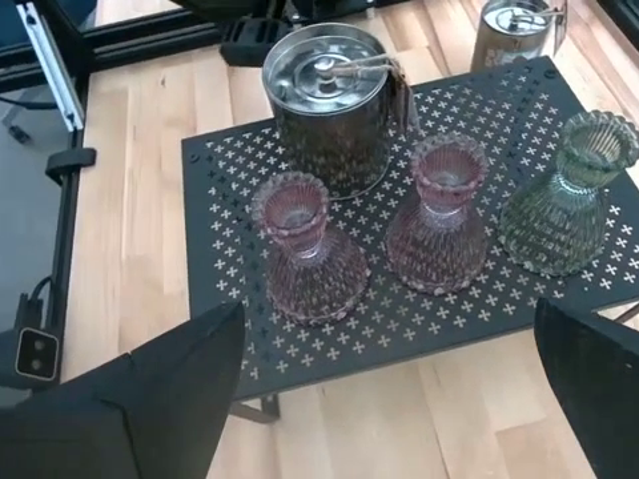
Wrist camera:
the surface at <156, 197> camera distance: 51.9 centimetres
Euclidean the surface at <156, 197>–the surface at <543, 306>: 49.0 centimetres
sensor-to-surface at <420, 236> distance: 25.5 centimetres
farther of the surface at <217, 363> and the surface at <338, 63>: the surface at <338, 63>
